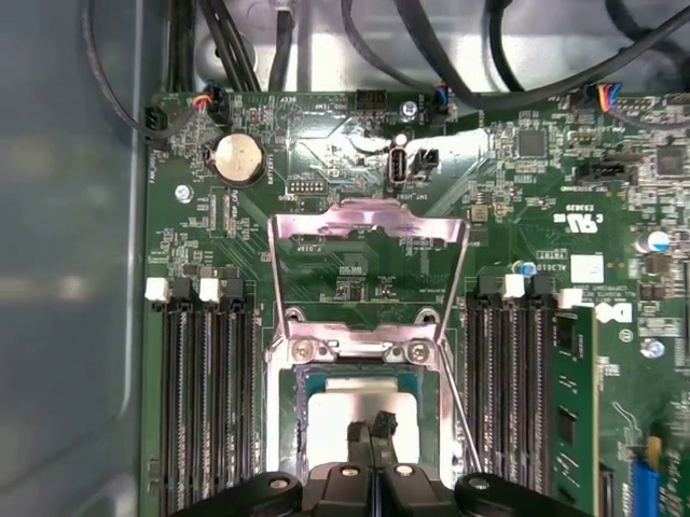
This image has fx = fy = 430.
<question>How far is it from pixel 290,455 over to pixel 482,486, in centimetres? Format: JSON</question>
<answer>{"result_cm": 10.0}</answer>
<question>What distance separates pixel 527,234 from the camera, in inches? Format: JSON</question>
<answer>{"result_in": 7.0}</answer>
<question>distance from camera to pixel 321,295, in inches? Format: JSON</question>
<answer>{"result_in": 7.0}</answer>
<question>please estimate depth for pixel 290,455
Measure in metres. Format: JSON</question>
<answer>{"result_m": 0.174}</answer>
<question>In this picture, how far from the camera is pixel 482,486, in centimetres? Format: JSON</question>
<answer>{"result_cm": 9.4}</answer>
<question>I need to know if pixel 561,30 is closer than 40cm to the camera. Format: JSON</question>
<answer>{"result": true}</answer>
